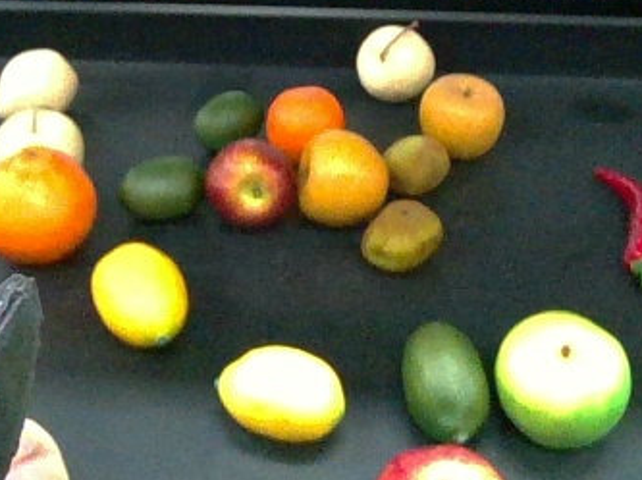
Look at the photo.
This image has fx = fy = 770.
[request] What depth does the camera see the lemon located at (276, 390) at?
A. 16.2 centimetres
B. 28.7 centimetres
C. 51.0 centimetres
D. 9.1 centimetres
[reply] C
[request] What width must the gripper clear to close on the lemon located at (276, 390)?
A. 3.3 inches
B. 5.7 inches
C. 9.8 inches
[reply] A
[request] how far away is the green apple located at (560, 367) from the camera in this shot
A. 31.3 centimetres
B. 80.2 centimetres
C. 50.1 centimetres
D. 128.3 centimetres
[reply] C
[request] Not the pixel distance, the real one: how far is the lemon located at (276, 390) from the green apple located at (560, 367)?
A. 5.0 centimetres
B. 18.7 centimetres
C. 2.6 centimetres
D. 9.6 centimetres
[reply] B
